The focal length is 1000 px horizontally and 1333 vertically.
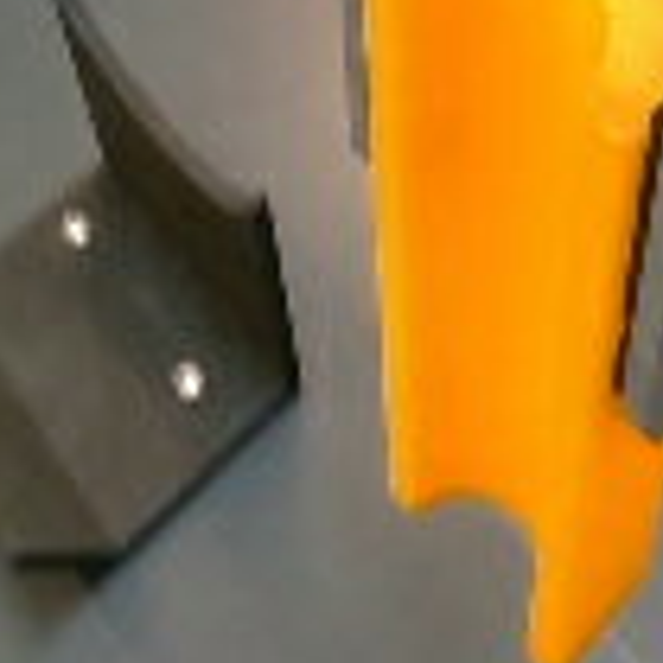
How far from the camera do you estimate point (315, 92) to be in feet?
1.45

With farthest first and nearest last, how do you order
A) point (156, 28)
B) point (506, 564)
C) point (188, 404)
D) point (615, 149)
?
point (156, 28)
point (188, 404)
point (506, 564)
point (615, 149)

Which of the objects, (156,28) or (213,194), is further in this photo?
(156,28)

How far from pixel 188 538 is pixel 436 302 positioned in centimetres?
20.2

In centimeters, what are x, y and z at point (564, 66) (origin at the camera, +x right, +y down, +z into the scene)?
(3.0, -2.6, 12.8)

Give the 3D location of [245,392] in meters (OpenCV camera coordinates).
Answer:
(-0.029, 0.017, 0.360)

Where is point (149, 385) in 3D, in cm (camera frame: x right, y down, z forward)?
(-6.3, 1.5, 36.6)

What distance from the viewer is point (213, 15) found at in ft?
1.55

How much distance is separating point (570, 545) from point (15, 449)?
239mm

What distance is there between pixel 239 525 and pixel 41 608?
2.61 inches

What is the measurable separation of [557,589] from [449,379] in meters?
0.03

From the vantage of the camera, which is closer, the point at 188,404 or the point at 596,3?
the point at 596,3

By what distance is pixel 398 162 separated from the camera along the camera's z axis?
14.5 centimetres

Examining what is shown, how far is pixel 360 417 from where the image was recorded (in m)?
0.36

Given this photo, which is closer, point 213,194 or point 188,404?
point 213,194

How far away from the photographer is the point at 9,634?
0.33 meters

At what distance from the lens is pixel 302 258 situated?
0.40 meters

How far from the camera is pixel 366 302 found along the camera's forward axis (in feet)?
1.25

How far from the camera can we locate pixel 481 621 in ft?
1.03

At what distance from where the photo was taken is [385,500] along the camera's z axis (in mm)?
340

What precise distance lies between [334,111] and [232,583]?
0.17 meters

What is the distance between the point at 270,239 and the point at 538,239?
7.07 inches

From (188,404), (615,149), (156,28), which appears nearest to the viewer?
(615,149)
